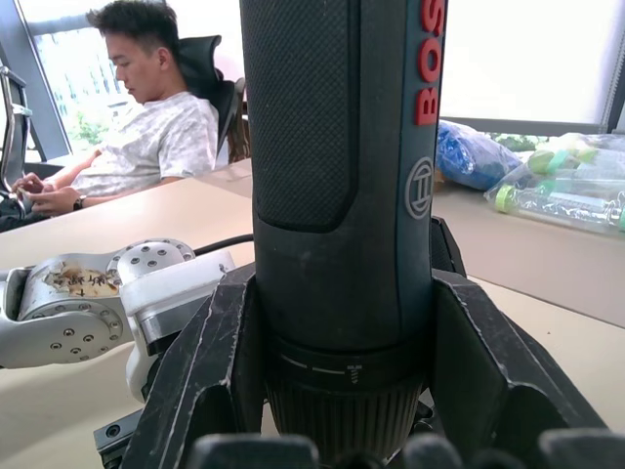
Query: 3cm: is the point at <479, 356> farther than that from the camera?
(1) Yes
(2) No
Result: 1
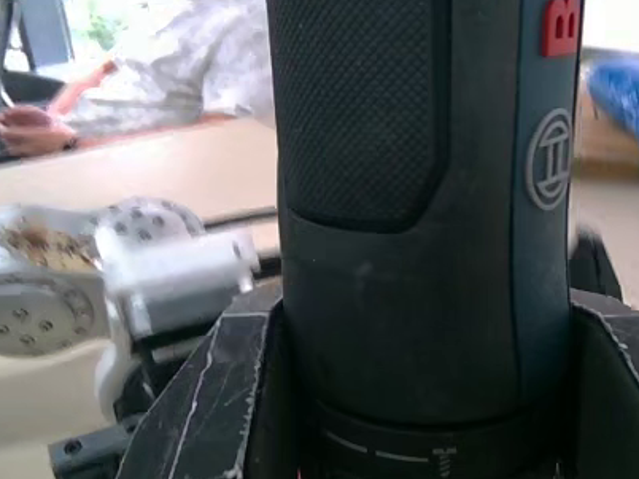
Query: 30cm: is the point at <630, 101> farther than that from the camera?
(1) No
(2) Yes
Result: 2
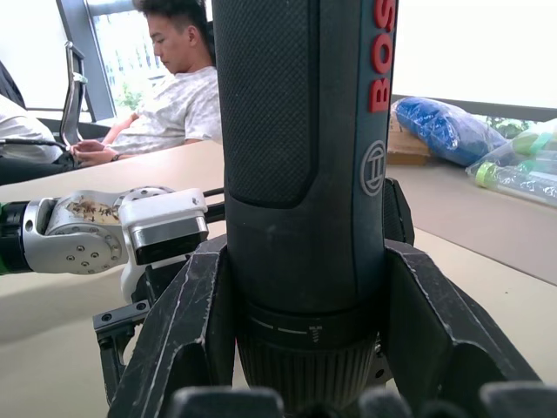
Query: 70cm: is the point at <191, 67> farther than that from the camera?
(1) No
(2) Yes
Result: 2
